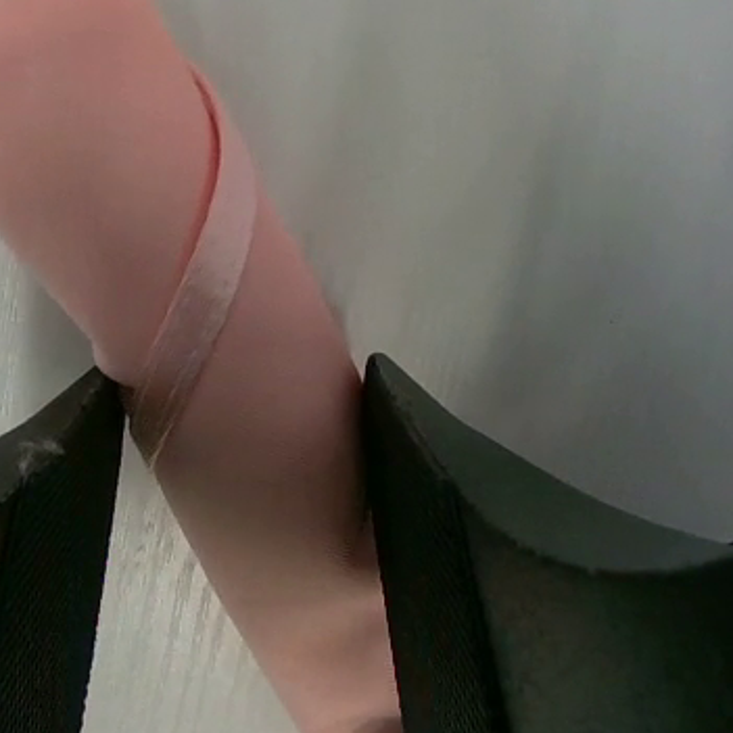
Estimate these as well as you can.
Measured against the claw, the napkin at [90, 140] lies left.
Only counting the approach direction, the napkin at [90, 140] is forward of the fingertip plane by 14 millimetres.
